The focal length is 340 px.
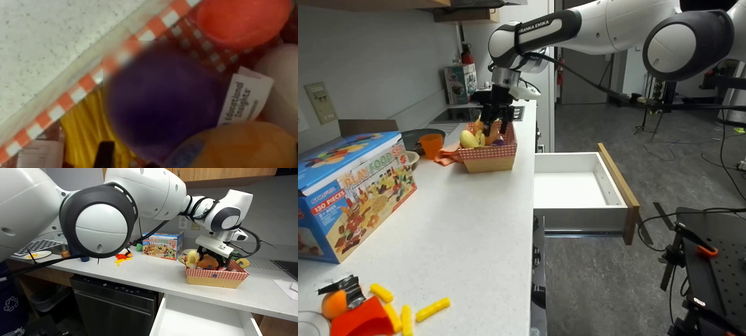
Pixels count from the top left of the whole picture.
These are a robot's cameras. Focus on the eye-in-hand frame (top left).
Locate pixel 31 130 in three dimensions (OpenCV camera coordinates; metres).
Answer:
(-0.044, 0.017, 0.124)

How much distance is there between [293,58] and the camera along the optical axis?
21.9 centimetres

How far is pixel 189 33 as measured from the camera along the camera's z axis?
0.773 ft

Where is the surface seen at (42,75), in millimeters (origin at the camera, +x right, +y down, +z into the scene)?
(-67, -5, 210)

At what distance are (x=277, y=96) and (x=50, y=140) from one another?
14.7cm

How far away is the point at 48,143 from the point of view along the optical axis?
0.211 metres

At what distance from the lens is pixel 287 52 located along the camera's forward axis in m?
0.223

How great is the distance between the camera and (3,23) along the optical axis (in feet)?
0.633

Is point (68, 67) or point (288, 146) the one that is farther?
point (68, 67)

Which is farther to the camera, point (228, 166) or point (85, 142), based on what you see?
point (85, 142)

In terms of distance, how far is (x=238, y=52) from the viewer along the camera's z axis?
246 millimetres

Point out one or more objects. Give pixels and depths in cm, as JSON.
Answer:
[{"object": "purple plushie", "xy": [163, 100], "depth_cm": 18.5}, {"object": "red toy", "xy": [247, 4], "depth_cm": 19.6}, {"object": "white printed tag", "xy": [245, 94], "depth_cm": 18.2}]

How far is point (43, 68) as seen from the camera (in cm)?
20.8

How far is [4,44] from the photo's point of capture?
197 mm

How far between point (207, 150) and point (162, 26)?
0.065 metres

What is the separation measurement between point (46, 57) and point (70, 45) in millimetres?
17

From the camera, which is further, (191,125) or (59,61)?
(59,61)

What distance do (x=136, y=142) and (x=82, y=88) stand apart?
7.9 cm
